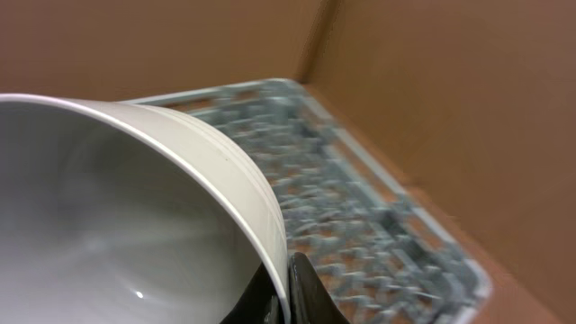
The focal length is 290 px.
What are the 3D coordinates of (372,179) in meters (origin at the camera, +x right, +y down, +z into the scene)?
(0.144, 0.031, 0.486)

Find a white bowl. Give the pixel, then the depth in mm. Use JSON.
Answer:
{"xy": [118, 216], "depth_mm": 131}

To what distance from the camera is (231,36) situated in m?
0.55

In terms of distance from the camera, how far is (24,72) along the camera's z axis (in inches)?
15.38

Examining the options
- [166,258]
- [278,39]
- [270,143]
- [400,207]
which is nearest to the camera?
[166,258]

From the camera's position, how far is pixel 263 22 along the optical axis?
572mm

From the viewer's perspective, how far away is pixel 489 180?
527 millimetres

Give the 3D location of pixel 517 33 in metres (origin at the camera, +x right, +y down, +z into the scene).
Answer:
(0.347, -0.191, 0.433)

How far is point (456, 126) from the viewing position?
0.54 m

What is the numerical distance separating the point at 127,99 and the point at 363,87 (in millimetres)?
487

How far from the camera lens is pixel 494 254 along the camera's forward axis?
1.806 ft

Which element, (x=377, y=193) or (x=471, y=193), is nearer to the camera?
(x=377, y=193)

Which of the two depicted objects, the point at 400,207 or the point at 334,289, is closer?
the point at 334,289

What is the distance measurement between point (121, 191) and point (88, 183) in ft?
0.04

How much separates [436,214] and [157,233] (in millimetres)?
585

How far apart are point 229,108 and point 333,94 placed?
0.32m

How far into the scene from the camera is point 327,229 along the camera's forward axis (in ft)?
1.50

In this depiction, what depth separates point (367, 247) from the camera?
0.45 metres
